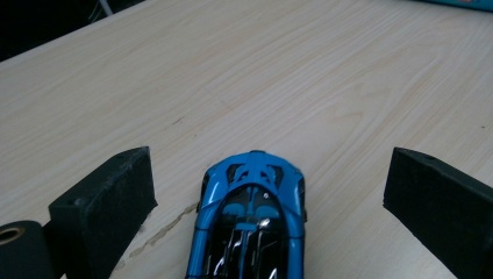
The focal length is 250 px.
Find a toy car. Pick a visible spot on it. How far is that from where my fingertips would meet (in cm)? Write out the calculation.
Where the fingertips would meet: at (268, 156), depth: about 11.4 cm
Toy car: at (250, 227), depth: about 13.9 cm
Ahead = object depth - fingertip depth = 13.9 - 11.4 = 2.5 cm
Right of the fingertips: about -0.7 cm
Down from the fingertips: about 4.1 cm
Straight-line distance = sqrt(ahead^2 + right^2 + down^2) = sqrt(2.5^2 + (-0.7)^2 + 4.1^2) = 4.9 cm
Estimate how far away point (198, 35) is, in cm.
31.7
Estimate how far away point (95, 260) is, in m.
0.059
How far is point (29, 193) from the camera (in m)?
0.204
